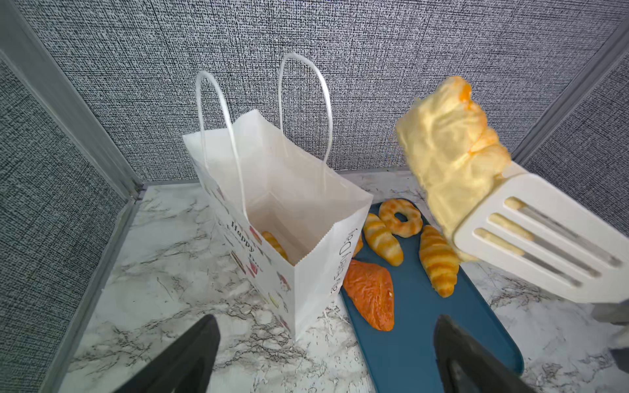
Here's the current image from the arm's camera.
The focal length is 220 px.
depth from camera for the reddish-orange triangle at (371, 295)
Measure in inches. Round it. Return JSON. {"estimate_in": 15}
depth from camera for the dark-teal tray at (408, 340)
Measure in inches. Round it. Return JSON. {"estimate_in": 15}
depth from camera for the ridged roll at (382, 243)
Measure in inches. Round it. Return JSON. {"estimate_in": 18}
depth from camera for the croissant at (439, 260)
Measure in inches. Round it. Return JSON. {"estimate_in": 17}
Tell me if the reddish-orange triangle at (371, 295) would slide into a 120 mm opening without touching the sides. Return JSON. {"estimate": true}
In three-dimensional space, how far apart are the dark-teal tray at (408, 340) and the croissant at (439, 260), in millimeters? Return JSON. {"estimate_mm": 154}
